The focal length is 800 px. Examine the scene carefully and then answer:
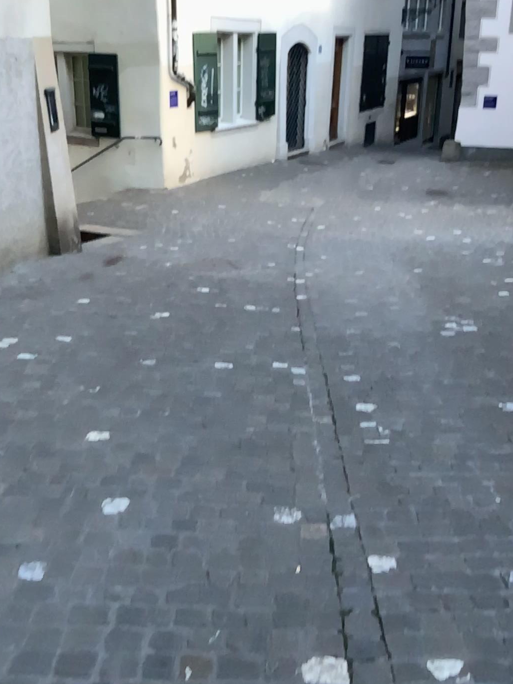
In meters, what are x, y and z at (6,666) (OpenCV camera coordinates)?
(-0.60, 0.78, 1.98)

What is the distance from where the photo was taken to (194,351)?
4.79 meters

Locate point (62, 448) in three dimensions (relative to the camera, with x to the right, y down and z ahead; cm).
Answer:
(-79, 44, 331)

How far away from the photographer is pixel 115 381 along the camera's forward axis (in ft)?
13.7

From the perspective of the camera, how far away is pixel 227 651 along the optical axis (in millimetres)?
2095

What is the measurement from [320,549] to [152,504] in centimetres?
64

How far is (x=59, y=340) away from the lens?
483 cm

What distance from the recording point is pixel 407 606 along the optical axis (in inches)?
91.4

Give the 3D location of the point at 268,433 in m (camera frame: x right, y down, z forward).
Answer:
(0.05, 0.41, 3.61)

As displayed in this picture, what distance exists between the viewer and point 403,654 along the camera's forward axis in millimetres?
2115

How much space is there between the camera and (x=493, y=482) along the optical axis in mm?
3113

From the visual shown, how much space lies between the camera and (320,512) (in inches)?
113

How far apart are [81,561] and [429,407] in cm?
207

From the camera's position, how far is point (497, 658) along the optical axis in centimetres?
210

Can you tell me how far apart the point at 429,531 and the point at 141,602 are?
1.02m
